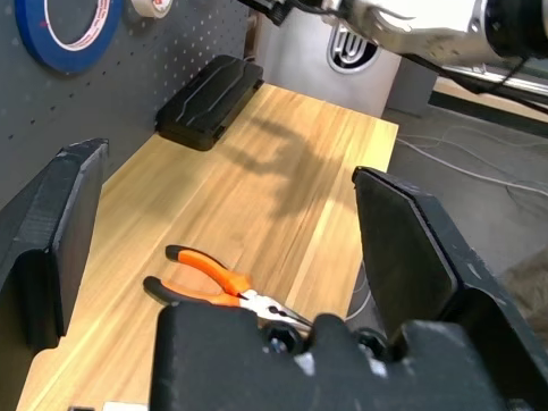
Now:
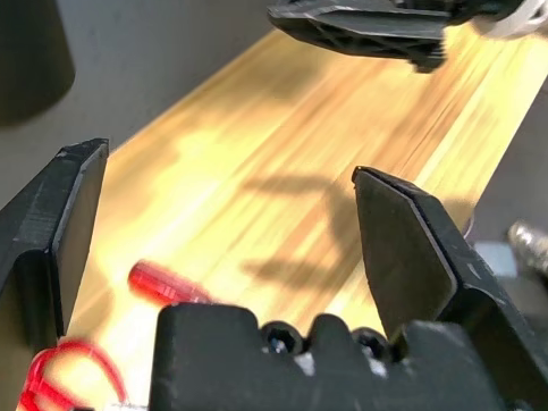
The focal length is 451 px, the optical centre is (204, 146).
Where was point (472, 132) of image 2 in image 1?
[338, 220]
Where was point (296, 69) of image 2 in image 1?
[171, 180]
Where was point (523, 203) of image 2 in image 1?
hidden
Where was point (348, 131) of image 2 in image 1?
[227, 238]
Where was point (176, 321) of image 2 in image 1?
on the gripper
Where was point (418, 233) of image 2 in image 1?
on the gripper
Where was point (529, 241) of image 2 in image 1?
hidden
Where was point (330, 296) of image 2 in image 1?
out of view
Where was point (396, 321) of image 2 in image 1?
on the gripper
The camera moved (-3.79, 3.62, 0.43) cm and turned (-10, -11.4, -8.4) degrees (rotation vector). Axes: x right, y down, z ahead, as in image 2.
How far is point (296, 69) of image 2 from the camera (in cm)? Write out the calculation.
Same point in image 1: (171, 180)
Lens distortion: small
Corrected for the turn = (171, 180) rotated by (10, 11.4, 8.4) degrees = (262, 102)
Parallax in x = 262 - 296 = -34 px
Pixels from centre = 262 - 204 = 58 px
Depth = (focal length × move right - pixels from centre × move ahead) / parallax = (451 × (-3.79) - 58 × 0.43) / (-34) = (-1709.29 - 24.94) / (-34) = -1734.23 / (-34) = 51.0 cm
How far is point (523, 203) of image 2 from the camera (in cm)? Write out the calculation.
Same point in image 1: hidden, so can't triangulate
Depth ≈ 96.5 cm
